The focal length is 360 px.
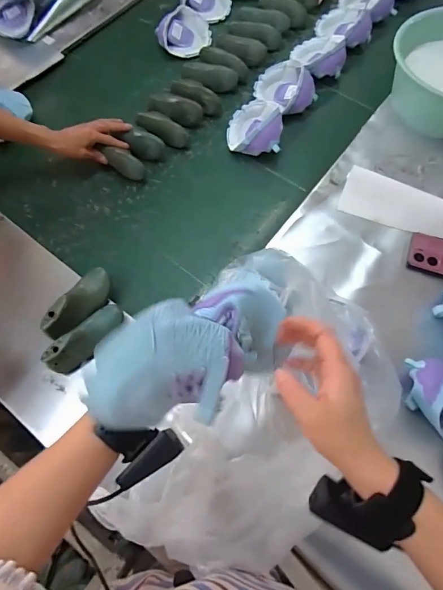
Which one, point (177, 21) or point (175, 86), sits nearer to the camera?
point (175, 86)

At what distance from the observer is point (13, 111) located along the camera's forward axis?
2.827ft

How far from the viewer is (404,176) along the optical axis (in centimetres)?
77.0

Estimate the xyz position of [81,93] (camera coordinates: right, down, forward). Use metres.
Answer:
(-0.366, -0.527, 0.936)

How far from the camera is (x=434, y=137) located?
2.794 ft

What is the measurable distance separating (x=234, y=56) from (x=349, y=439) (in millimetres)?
946

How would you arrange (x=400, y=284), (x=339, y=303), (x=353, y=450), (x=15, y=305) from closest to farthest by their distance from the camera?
(x=353, y=450)
(x=339, y=303)
(x=400, y=284)
(x=15, y=305)

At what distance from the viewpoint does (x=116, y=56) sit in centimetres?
98.9

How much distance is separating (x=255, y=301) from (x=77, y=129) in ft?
2.078

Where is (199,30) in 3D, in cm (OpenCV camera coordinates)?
(-6.1, -71.7, 96.9)

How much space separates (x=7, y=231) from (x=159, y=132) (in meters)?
0.399

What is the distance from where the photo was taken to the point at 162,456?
380mm

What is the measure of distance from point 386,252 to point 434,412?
0.306m

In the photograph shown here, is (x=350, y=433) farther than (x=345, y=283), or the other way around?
(x=345, y=283)

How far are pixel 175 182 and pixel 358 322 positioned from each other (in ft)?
1.678

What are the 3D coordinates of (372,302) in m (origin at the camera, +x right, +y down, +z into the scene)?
(0.287, 0.015, 0.686)

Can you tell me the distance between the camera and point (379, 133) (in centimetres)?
82.1

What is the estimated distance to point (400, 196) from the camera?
71.0 centimetres

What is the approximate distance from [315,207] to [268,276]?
28.6cm

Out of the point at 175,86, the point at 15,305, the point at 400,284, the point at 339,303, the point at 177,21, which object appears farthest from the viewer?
the point at 177,21

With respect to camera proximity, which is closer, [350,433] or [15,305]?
[350,433]

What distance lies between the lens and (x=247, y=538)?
411 mm

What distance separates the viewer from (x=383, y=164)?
78.7 cm
